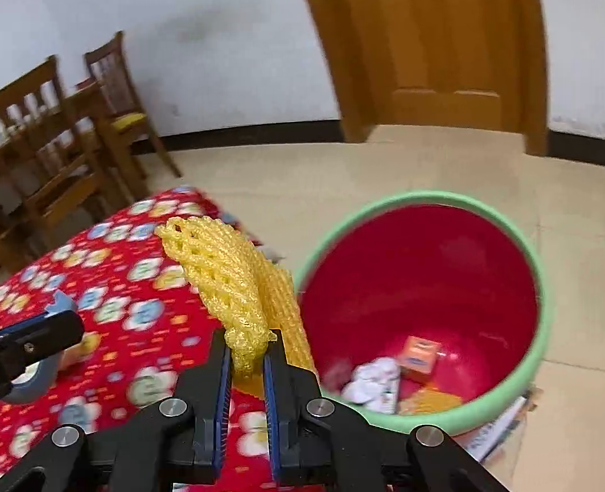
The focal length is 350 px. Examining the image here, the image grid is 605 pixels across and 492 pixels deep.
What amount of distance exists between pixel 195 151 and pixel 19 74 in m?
1.562

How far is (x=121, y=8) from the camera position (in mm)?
1593

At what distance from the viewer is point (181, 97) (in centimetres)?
196.1

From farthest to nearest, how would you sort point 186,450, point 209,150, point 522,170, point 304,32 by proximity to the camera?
1. point 209,150
2. point 304,32
3. point 522,170
4. point 186,450

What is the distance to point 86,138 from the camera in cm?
119.9

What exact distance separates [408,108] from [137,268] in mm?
1625

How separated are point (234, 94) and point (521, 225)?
5.117ft

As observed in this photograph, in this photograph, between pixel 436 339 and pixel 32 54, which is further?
pixel 32 54

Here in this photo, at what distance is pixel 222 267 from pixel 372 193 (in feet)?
4.154

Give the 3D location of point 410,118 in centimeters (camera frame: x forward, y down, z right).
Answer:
(166.2, -64.0, 56.5)

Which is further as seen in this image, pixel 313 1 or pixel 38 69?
pixel 313 1

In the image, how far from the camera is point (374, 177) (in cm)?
142.5

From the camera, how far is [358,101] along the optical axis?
5.229 feet

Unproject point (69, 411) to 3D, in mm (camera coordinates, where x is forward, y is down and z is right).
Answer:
(224, 142, -191)

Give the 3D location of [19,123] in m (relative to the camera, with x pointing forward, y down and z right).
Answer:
(0.898, -0.451, -0.987)

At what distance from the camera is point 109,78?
1584 mm

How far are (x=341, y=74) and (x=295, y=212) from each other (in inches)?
26.88

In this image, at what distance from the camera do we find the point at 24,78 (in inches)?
32.75

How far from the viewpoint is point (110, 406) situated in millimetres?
224

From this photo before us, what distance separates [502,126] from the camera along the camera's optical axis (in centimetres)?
144.3

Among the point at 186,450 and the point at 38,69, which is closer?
the point at 186,450

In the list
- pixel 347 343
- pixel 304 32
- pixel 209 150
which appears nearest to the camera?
pixel 347 343

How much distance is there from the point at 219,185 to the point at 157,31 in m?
1.032
